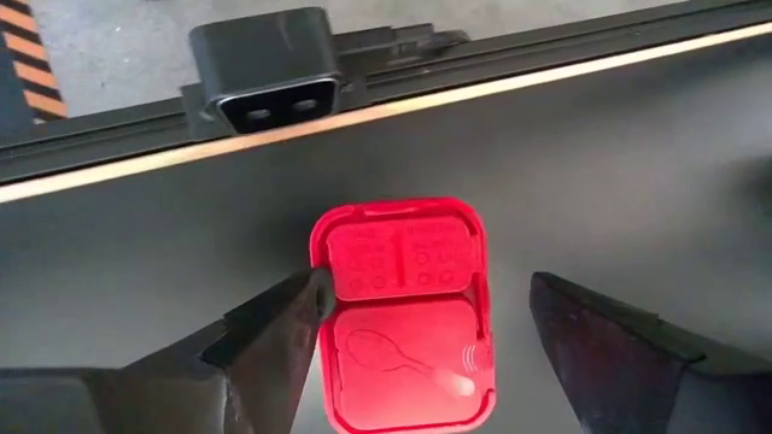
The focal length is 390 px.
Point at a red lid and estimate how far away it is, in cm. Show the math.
Location: (405, 339)
Edge pixels: (326, 322), (488, 312)
Span in pixels = sqrt((488 - 326)^2 + (322 - 312)^2) = 162 px
Real span ≈ 4.7 cm
Distance = focal length * real span / span in pixels = 390 * 4.7 / 162 = 11.3 cm
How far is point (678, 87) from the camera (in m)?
0.23
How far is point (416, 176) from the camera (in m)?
0.19
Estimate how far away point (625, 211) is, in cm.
22.2
